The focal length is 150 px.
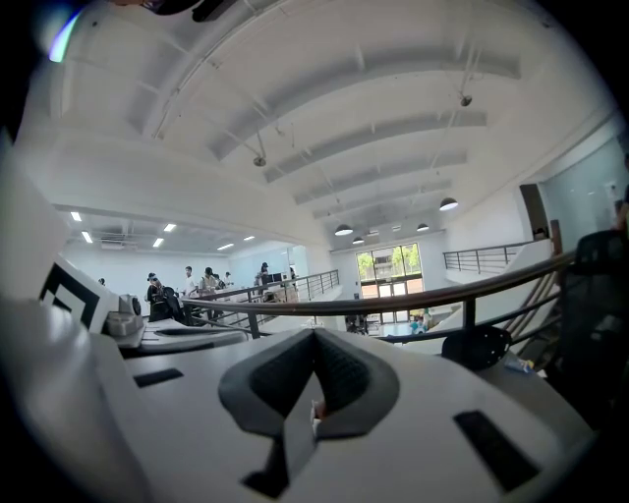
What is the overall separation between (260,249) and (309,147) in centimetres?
400.6

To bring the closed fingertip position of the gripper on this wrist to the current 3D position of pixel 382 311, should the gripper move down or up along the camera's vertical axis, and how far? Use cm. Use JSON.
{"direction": "down", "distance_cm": 24.2}

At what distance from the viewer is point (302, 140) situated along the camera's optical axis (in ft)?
8.75

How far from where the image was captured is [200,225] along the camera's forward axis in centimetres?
201.7

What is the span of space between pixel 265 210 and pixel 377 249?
15.725ft

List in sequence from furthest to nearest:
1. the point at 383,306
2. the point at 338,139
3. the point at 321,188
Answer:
the point at 321,188 > the point at 338,139 > the point at 383,306

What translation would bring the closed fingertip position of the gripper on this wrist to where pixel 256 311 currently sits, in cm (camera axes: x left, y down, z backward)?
(44.0, 37.5, -91.3)

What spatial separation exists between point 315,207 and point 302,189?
1.23 m

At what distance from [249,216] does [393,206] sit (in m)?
5.37

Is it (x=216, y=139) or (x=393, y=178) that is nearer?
(x=216, y=139)

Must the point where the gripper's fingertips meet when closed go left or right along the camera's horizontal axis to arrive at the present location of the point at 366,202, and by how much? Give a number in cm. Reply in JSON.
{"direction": "right", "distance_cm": 184.8}

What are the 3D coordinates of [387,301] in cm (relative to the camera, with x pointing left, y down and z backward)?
(-36.2, 23.7, -69.2)

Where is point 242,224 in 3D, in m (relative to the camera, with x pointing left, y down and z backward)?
(1.529, -0.621, -2.852)

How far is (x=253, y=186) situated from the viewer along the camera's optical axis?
10.539ft

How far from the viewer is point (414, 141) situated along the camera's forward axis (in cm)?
267.6

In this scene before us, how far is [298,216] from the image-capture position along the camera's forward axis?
4938 mm

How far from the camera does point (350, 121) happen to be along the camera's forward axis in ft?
7.50

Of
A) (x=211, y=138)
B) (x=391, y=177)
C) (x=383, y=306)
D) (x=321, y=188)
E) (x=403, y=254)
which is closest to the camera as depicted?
(x=383, y=306)

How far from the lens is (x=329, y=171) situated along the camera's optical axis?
12.343 feet

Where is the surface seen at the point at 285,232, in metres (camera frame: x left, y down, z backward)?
(0.888, -0.640, -4.213)

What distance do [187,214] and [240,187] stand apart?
1410mm

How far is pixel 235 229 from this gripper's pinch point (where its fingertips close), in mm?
3072

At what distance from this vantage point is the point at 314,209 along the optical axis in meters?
5.69

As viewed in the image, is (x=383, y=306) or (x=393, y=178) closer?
(x=383, y=306)

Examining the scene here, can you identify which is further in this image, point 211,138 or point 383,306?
point 211,138

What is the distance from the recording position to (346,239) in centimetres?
667.5

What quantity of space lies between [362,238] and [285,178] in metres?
4.10
